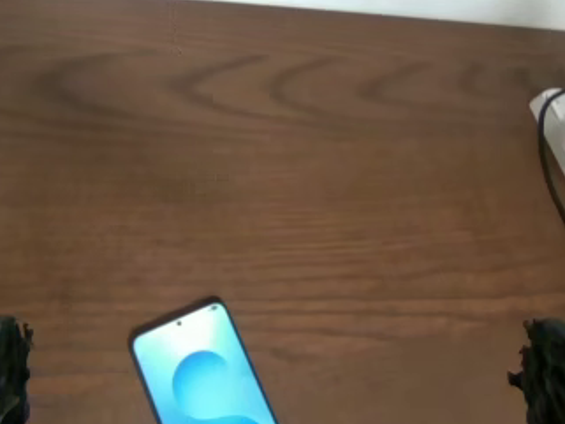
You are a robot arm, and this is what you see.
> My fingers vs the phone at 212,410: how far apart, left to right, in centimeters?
Left: 4.3 centimeters.
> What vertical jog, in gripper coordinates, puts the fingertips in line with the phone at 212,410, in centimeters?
Down: 26.2 centimeters.
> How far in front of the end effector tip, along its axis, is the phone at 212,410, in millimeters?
201 millimeters.
